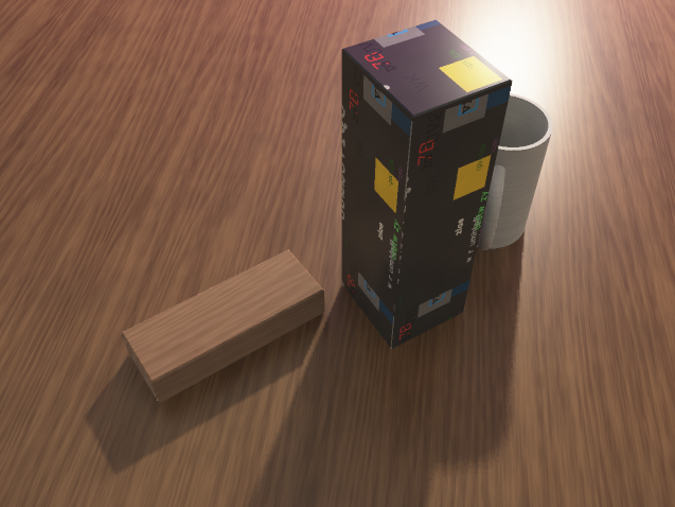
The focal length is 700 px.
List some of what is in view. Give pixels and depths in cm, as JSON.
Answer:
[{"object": "box", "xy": [415, 173], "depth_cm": 36.2}, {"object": "block", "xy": [223, 324], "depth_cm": 46.2}]

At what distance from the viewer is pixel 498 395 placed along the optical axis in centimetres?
45.5

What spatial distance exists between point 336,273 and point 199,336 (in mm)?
118

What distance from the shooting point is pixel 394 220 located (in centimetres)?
39.4

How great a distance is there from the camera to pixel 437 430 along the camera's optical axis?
0.439 metres

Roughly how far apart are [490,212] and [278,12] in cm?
42.2

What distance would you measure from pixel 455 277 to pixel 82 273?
10.77 inches

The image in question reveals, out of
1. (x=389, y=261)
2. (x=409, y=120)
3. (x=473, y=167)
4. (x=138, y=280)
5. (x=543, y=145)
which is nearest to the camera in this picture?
(x=409, y=120)

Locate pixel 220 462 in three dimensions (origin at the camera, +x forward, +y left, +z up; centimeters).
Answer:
(42.6, 7.0, -12.6)

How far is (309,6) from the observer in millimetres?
782

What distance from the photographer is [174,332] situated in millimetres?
458

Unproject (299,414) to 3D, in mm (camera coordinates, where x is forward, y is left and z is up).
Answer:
(447, 24, -102)

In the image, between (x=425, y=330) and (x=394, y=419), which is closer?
(x=394, y=419)

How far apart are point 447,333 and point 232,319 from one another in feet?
0.486

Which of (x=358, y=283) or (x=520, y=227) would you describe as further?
(x=520, y=227)

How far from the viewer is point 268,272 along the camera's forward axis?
1.613 ft

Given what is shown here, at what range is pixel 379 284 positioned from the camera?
45.2cm

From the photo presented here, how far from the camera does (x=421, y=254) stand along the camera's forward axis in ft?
1.369
